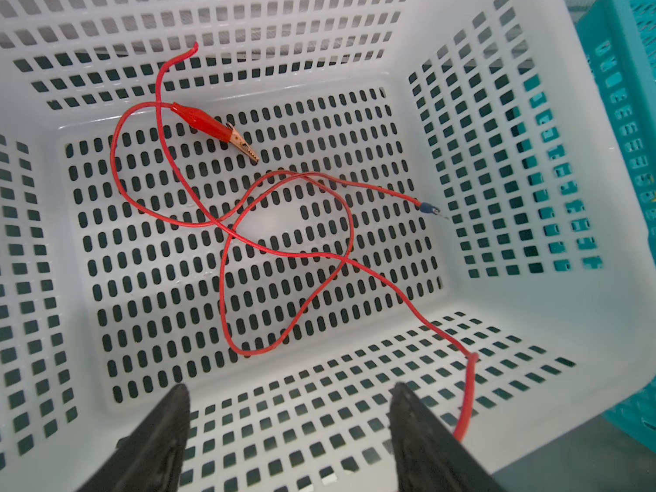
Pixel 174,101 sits 19.9 cm from the camera.
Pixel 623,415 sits 26.3 cm from the camera.
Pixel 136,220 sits 18.8 cm from the camera.
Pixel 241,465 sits 13.7 cm from the camera.
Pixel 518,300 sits 21.9 cm from the camera.
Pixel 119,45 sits 15.5 cm from the camera.
